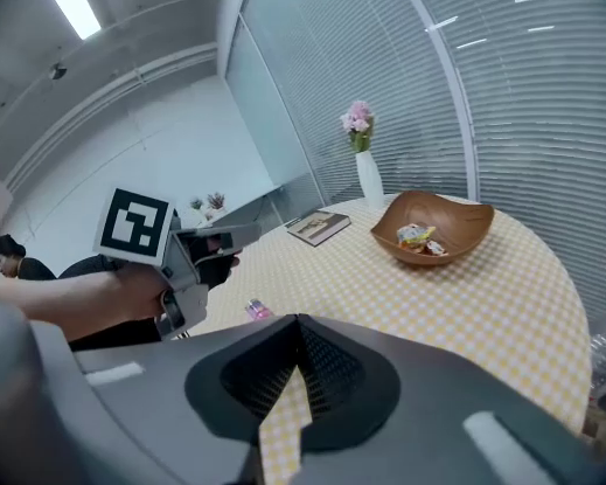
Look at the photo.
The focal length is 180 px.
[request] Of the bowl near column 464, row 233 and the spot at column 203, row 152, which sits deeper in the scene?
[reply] The spot at column 203, row 152.
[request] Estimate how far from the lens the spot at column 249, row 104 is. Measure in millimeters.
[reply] 1520mm.
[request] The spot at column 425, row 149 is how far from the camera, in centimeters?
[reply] 56.5cm.
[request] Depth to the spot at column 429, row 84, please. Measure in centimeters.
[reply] 39.6cm.
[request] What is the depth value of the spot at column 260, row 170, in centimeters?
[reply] 214.9cm.
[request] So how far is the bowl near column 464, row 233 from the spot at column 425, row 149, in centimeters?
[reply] 47.3cm.
